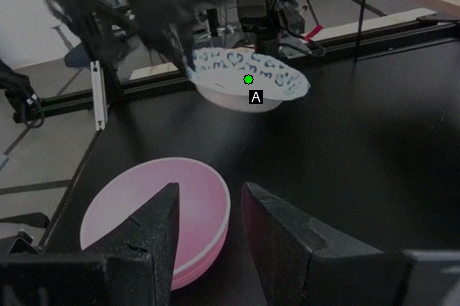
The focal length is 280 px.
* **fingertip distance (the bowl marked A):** 14.4 in
